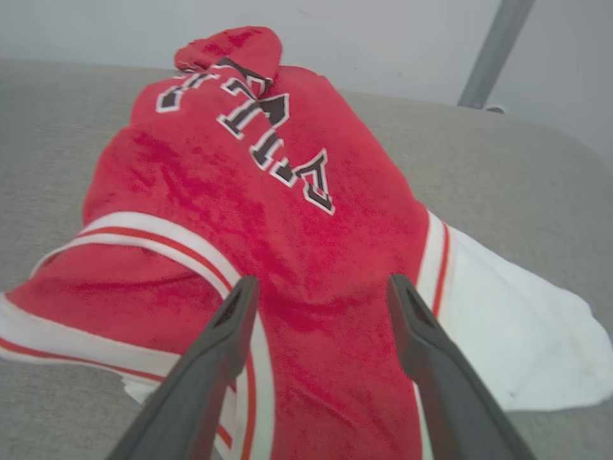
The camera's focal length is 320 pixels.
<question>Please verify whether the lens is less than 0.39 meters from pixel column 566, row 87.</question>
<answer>No</answer>
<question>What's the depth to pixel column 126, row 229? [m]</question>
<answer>Approximately 0.147 meters</answer>
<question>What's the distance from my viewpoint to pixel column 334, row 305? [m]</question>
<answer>Approximately 0.164 meters</answer>
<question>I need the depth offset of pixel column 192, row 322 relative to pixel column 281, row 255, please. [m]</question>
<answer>Approximately -0.024 meters</answer>
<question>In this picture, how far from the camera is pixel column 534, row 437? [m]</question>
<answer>Approximately 0.146 meters</answer>
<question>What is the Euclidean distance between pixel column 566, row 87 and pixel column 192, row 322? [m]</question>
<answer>Approximately 0.678 meters</answer>
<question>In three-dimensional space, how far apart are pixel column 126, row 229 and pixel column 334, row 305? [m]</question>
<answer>Approximately 0.107 meters</answer>
